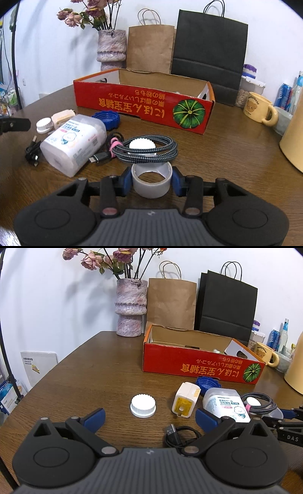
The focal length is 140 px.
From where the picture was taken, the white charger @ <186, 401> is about 0.199 m away.
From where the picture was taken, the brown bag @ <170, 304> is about 0.529 m away.
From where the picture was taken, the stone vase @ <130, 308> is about 0.490 m away.
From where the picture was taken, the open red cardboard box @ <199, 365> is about 0.306 m away.
